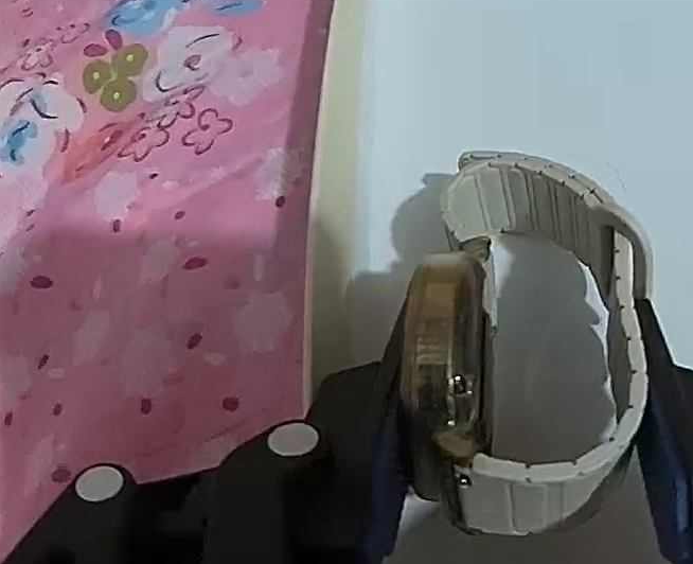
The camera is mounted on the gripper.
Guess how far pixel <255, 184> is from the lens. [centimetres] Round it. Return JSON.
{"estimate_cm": 18}
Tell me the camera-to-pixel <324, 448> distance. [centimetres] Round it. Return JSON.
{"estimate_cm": 8}
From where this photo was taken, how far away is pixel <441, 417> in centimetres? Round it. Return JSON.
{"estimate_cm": 9}
